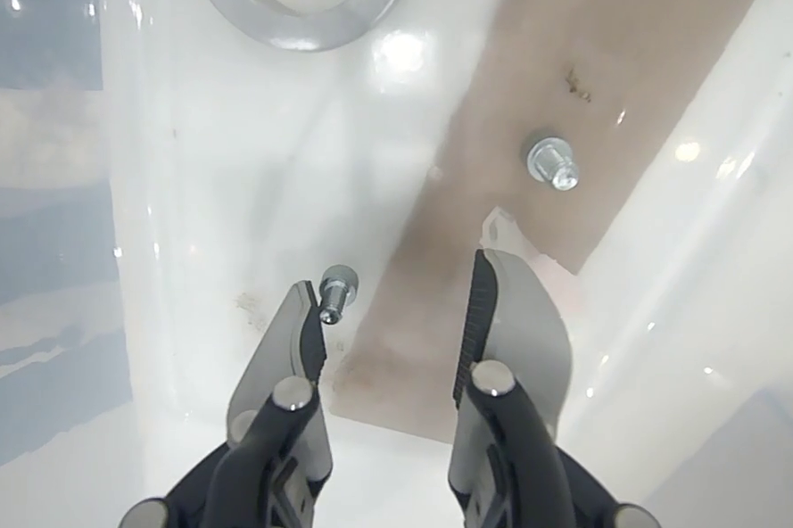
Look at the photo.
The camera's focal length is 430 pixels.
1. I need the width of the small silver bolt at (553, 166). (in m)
0.012 m
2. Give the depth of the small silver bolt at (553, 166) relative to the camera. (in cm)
11.3 cm
